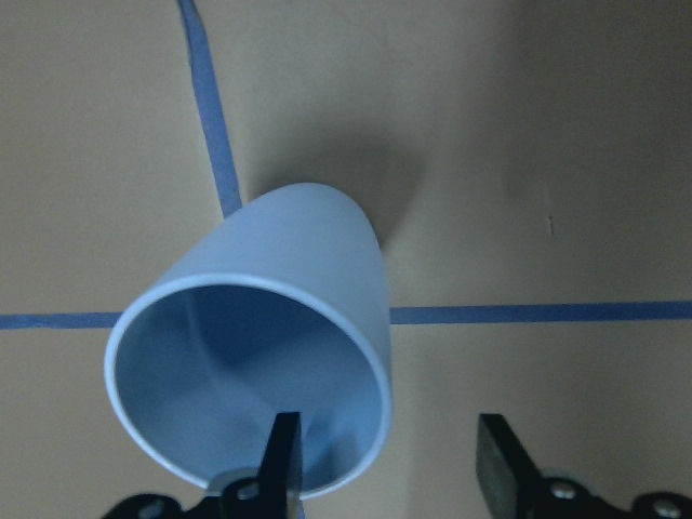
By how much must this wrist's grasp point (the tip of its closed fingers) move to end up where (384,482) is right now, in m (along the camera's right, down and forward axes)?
(0.008, 0.075, 0.137)

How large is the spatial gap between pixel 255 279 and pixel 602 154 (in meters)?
0.152

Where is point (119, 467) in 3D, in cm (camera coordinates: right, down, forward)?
(-14.8, 13.4, 32.0)

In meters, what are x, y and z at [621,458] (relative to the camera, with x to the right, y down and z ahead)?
(0.146, 0.109, 0.270)

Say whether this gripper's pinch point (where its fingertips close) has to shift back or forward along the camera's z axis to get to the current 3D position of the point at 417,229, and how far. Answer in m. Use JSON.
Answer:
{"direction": "forward", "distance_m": 0.058}

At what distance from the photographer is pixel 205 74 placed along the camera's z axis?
19.7cm

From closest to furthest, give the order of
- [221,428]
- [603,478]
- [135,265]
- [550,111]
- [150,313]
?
1. [150,313]
2. [221,428]
3. [550,111]
4. [135,265]
5. [603,478]

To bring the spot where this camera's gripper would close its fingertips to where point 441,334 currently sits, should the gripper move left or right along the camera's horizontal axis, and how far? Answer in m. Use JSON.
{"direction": "right", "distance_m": 0.032}

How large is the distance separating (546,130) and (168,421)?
168 millimetres

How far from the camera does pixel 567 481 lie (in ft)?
0.365

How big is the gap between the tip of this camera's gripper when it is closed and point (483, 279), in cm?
9.6

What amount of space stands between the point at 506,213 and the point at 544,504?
0.130 m

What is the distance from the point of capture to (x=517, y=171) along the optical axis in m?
0.202

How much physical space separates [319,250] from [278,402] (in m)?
0.063

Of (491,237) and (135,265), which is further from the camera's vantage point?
(135,265)

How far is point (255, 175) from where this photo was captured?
215 mm

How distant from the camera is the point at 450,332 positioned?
242 millimetres

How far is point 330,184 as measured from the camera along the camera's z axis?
8.38 inches

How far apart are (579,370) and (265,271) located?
19.2 centimetres

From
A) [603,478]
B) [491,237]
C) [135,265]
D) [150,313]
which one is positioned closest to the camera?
[150,313]

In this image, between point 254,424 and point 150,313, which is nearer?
point 150,313

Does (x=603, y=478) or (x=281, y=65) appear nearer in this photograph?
(x=281, y=65)

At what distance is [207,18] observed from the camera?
0.613 ft

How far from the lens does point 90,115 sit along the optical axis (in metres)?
0.210

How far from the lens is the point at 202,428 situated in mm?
153

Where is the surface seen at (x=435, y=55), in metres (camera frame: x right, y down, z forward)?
(0.031, -0.075, 0.185)

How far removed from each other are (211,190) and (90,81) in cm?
6.4
